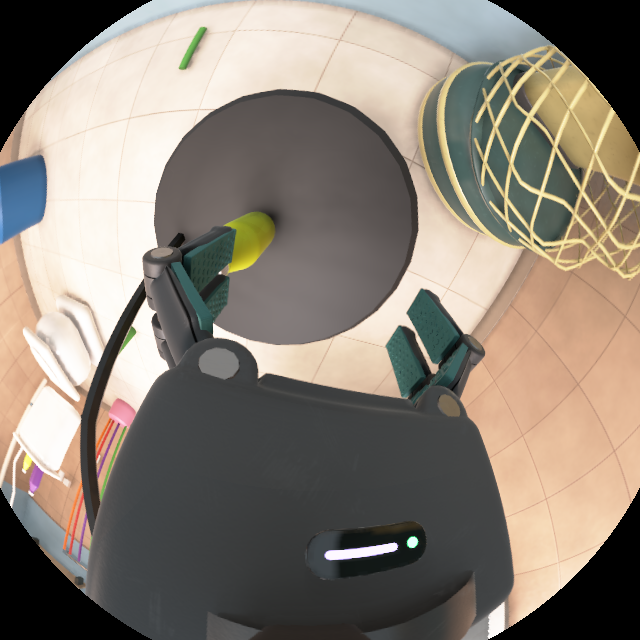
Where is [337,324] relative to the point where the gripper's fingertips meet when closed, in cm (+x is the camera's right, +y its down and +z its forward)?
(3.0, 2.3, 25.6)

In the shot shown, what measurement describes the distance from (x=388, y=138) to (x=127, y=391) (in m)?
2.08

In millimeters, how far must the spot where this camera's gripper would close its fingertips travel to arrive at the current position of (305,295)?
226

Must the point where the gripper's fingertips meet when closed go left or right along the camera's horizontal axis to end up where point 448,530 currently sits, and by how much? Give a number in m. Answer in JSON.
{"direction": "right", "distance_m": 0.021}

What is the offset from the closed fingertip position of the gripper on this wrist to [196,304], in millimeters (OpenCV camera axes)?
(-33, 11, -78)

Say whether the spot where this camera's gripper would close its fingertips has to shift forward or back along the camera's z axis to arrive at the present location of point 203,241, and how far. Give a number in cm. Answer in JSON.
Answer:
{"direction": "back", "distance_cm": 4.9}

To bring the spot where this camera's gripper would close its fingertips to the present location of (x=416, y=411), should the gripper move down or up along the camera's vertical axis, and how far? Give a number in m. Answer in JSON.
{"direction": "down", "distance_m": 0.038}

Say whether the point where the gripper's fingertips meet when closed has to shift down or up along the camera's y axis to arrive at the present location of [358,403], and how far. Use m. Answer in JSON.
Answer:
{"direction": "down", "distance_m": 0.034}

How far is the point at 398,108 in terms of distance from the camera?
1.190 feet

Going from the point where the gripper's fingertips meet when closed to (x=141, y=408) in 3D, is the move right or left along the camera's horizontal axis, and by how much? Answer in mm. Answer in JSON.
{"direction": "left", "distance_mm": 30}

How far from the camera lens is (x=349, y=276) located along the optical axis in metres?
0.33

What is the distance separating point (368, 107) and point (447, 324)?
63.4 centimetres

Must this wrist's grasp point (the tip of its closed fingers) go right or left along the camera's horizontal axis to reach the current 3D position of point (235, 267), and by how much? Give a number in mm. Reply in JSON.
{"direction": "left", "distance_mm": 81}

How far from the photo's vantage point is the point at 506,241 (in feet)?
1.35

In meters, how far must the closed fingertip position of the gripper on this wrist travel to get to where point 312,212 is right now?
0.20

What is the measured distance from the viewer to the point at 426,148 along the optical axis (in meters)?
0.39

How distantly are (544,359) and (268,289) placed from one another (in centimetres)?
83.5

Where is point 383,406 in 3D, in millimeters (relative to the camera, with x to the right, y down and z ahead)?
(15, 20, 46)

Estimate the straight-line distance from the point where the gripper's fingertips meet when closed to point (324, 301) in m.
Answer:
0.23

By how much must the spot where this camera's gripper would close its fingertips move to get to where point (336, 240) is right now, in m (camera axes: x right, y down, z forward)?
(0.023, -0.099, 0.170)
